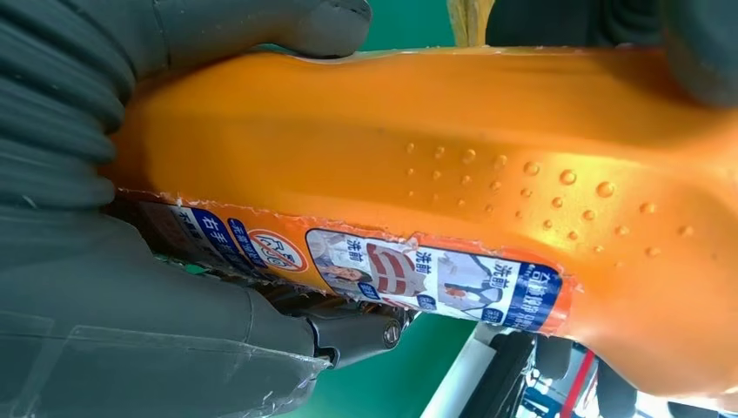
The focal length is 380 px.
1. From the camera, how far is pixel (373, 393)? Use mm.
500 mm.
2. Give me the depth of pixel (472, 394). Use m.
0.668 m.
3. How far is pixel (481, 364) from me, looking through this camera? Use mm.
699 mm.
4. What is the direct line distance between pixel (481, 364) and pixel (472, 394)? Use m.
0.058 m.
